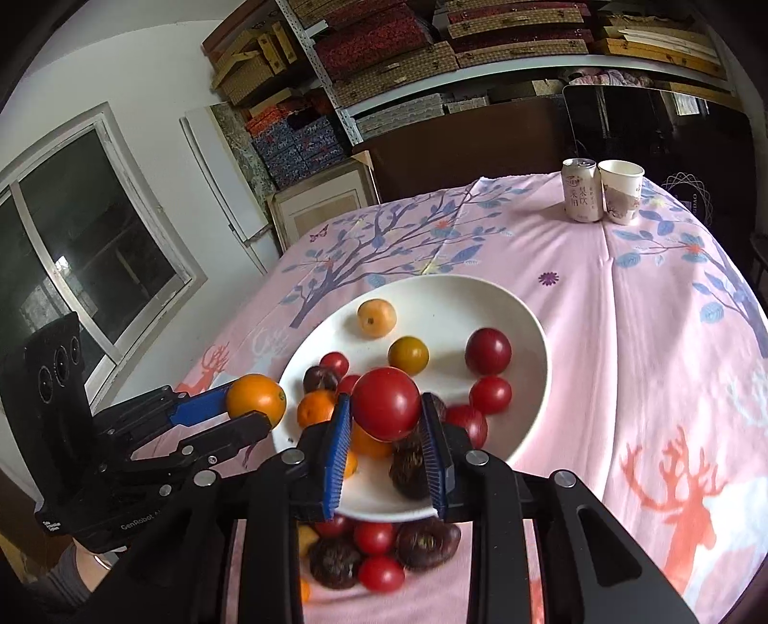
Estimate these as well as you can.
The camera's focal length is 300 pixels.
Quick check: width of the red tomato at (385, 406), in cm?
Answer:
Approximately 3.0 centimeters.
Find the distance between the white plate at (441, 310) and the camera. (in cm)
Answer:
Approximately 31.9 centimeters.
What's the z-distance of the can at (582, 189) from the camera, in cm?
Answer:
Approximately 31.9 centimeters.
